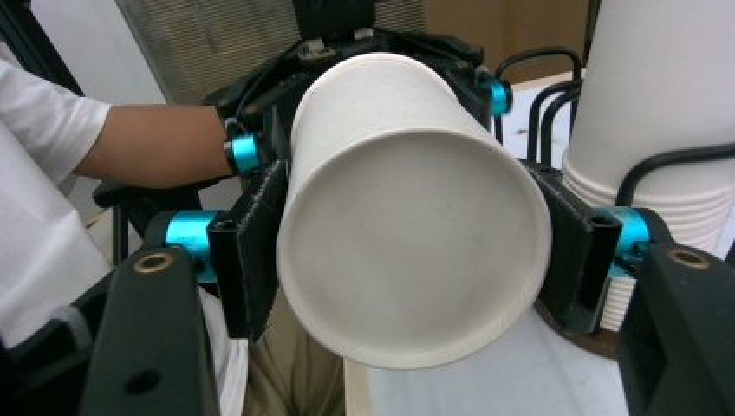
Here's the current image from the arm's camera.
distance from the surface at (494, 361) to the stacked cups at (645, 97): 6.4 in
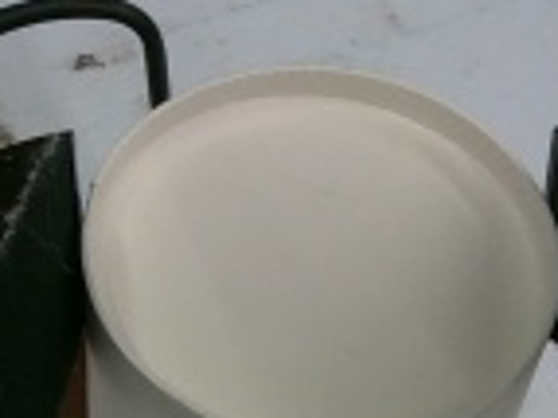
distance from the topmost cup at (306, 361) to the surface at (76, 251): 1.2 in
